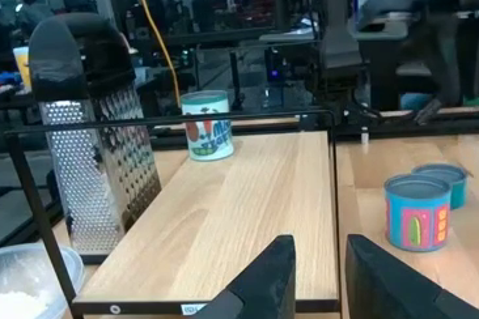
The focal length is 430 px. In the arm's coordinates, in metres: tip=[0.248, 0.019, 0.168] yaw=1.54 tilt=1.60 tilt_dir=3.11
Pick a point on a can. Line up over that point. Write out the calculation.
Can: pixel (419, 192)
Going straight down, the gripper lands: below the picture
Gap right in the picture ~ 0.126 m
Gap up in the picture ~ 0.310 m
Picture right, in the arm's axes = (cos(yaw), sin(yaw)) = (cos(1.54), sin(1.54)) = (0.031, 1.000)
Picture up, in the arm's axes = (-sin(yaw), cos(yaw)) = (-1.000, 0.031)
Move = gap right * picture right + gap up * picture up = 0.126 * (0.031, 1.000) + 0.310 * (-1.000, 0.031) = (-0.306, 0.136) m
Goal = tip + move = (0.248, 0.019) + (-0.306, 0.136) = (-0.058, 0.155) m
Length of the move = sqrt((-0.306)**2 + 0.136**2) = 0.335 m
Lined up before moving (within 0.02 m)? 0.335 >= 0.02, so no
